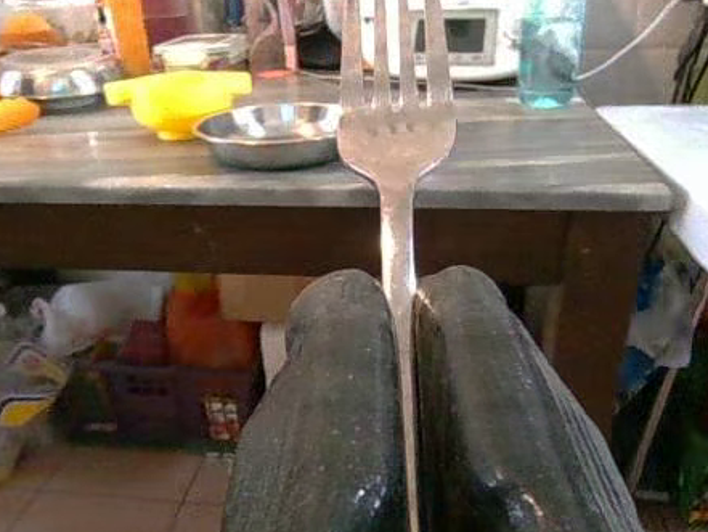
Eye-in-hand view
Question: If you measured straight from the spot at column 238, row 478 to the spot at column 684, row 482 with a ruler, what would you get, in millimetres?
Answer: approx. 1034 millimetres

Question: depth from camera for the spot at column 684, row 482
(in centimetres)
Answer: approx. 92.5 centimetres

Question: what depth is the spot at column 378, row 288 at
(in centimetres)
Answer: approx. 9.3 centimetres

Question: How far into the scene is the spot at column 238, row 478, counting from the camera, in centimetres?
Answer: approx. 6.3 centimetres

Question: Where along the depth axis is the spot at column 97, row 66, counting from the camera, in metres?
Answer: approx. 0.813 metres

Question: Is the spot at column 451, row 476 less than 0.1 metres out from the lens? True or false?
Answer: true

